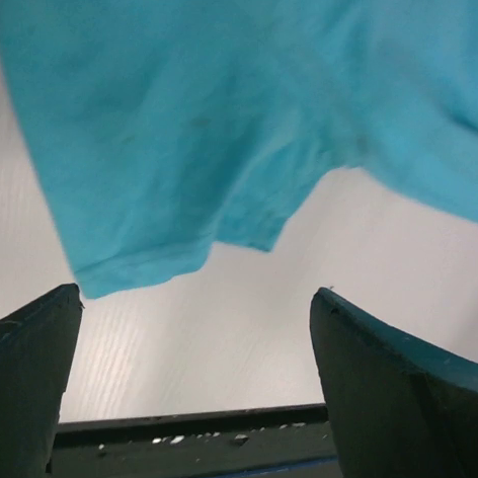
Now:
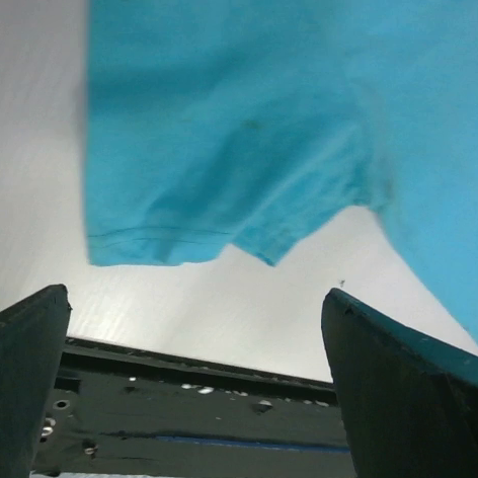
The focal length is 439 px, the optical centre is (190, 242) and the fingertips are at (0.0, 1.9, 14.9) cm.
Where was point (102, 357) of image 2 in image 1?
[70, 431]
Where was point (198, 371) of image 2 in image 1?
[168, 421]
